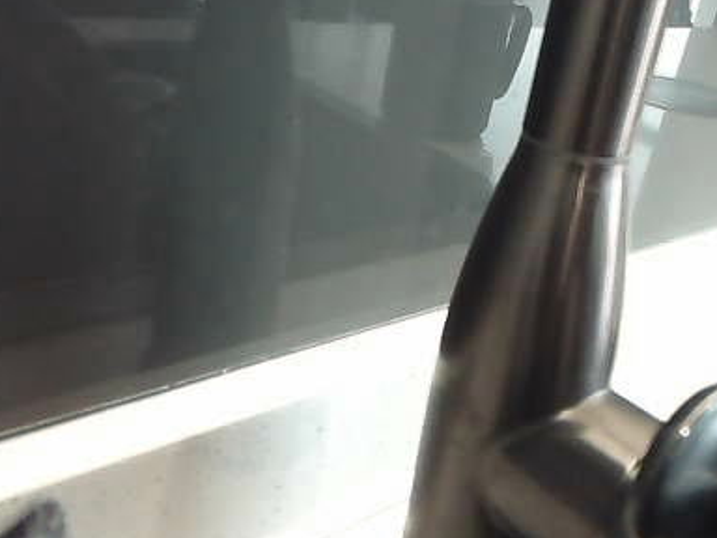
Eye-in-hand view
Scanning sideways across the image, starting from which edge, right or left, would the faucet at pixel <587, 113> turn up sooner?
right

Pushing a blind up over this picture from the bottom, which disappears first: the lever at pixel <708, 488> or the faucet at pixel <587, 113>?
the lever

